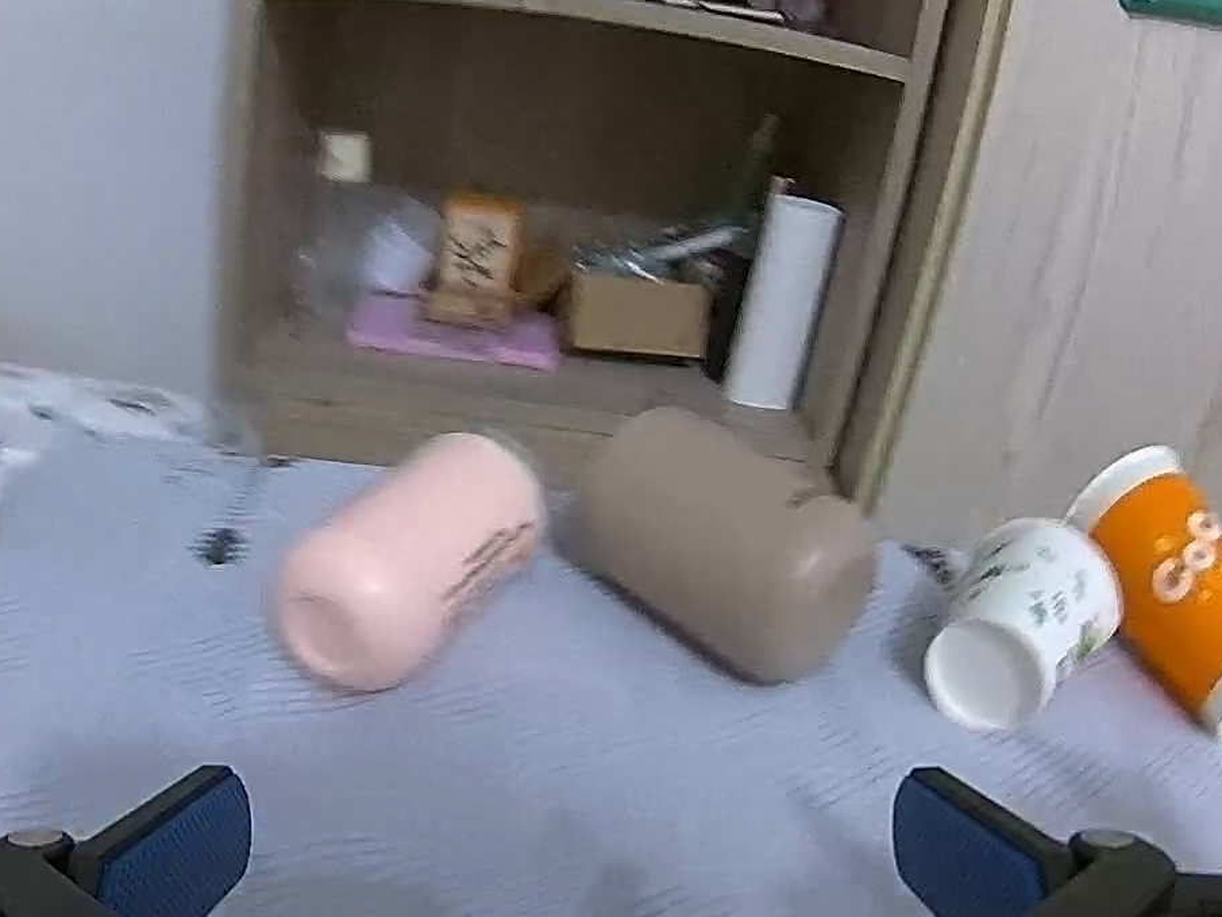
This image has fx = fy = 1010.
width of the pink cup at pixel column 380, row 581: 5 cm
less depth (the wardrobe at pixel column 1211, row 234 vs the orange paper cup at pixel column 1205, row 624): the orange paper cup
